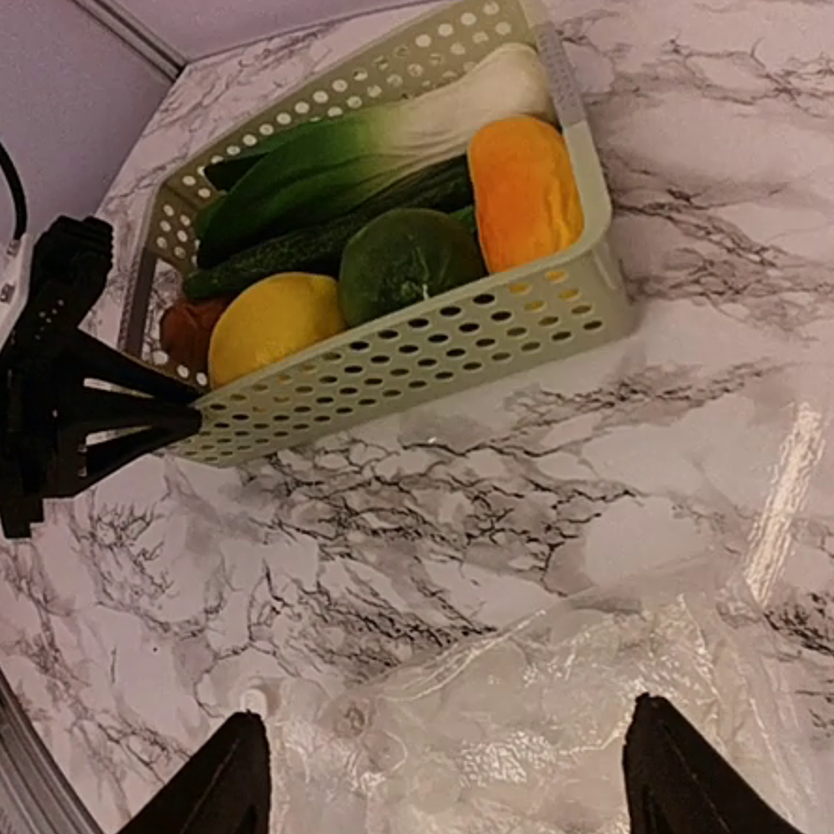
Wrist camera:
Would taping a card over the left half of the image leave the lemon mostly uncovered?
No
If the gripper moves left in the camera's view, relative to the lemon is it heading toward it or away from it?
Toward it
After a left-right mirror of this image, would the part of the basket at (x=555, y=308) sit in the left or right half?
Left
